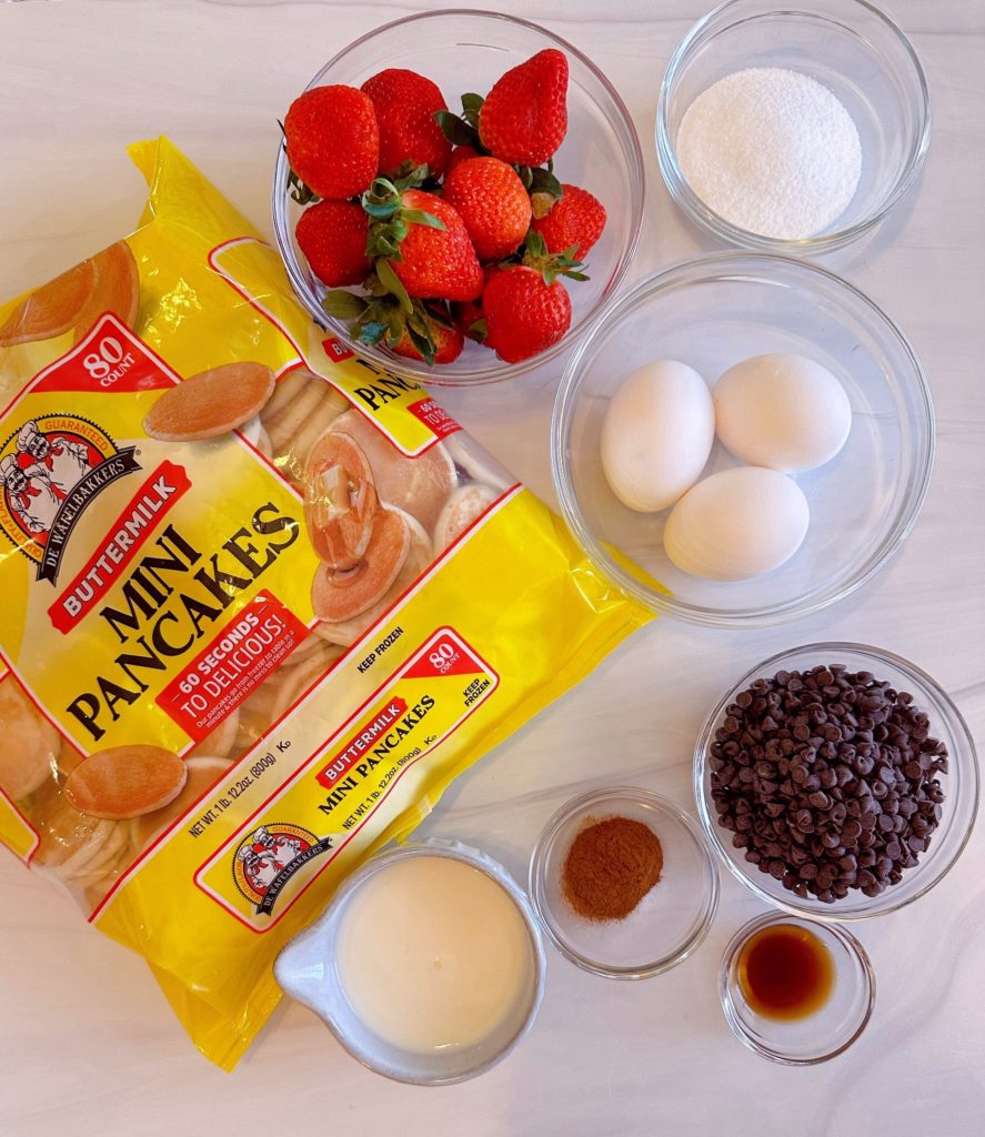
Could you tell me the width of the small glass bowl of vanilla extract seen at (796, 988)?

Probably around 6.3 cm.

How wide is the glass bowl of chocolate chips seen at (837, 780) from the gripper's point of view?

My estimate is 10.6 cm.

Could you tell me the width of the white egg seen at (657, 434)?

Just about 4.0 cm.

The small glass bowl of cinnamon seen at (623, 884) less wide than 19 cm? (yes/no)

yes

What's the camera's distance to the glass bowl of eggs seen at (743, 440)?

It's about 45.9 cm away.

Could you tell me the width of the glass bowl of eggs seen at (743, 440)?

Around 14.5 cm, I'd say.

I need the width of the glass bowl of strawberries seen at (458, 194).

Maybe 13.2 cm.

